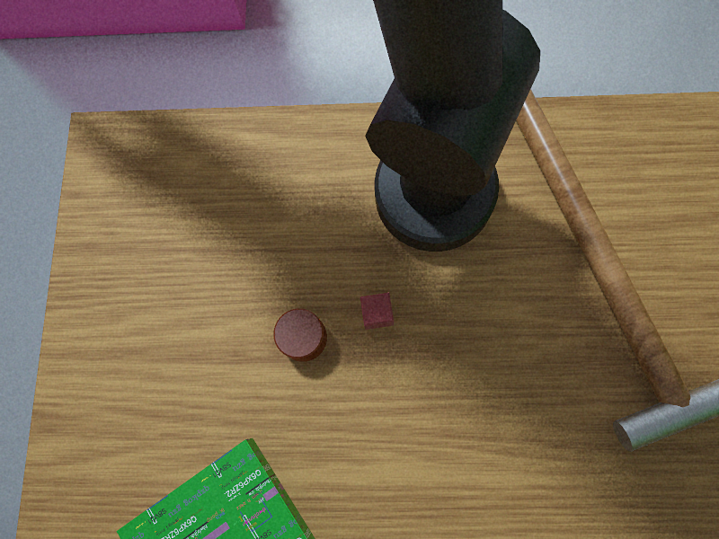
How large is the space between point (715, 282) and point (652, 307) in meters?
0.064

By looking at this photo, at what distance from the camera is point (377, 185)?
0.525 m

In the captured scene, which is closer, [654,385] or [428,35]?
[428,35]

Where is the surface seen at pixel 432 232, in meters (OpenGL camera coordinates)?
(0.066, 0.033, -0.511)

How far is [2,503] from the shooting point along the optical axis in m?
1.192

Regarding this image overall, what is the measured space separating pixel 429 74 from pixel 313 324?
0.253m

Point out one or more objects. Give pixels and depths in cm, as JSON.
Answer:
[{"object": "hammer", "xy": [621, 299], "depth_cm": 49.9}, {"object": "cube", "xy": [377, 311], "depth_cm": 50.4}, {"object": "cylinder", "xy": [300, 335], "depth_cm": 49.5}]

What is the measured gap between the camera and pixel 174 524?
0.469m

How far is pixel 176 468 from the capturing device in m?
0.506

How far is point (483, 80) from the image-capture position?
1.068ft

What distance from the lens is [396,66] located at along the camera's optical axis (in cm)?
32.5

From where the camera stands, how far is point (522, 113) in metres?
0.549

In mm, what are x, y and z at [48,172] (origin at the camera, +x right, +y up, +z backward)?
(-747, 233, -1375)

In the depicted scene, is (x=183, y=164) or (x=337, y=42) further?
(x=337, y=42)

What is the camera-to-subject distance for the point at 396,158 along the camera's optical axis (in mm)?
396

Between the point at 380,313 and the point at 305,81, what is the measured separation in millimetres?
1038

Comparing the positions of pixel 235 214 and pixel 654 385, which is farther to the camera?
pixel 235 214
